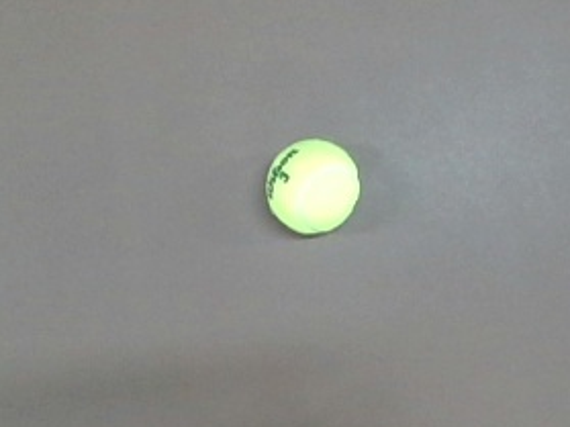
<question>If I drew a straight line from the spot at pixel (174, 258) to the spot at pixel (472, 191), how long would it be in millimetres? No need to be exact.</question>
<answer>Approximately 235 mm.</answer>
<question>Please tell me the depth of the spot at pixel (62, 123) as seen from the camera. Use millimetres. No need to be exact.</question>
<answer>Approximately 622 mm.</answer>
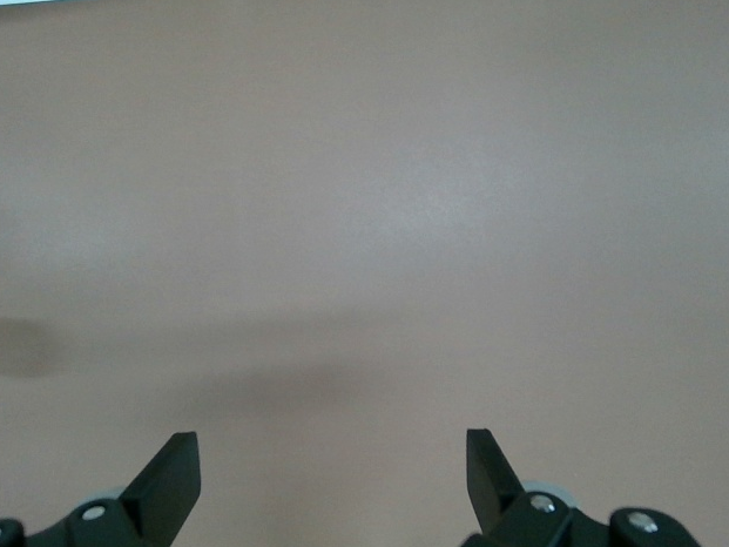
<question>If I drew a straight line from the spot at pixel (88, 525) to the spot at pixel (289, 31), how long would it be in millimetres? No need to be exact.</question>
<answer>Approximately 619 mm.</answer>
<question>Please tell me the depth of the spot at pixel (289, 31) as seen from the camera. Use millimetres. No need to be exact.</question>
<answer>Approximately 592 mm.</answer>
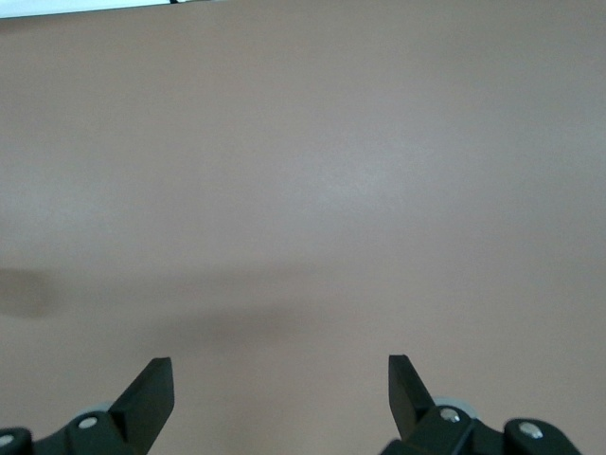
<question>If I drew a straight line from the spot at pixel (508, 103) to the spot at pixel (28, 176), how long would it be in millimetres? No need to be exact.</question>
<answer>Approximately 806 mm.</answer>
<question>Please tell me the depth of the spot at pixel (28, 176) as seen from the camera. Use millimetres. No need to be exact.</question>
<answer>Approximately 609 mm.</answer>
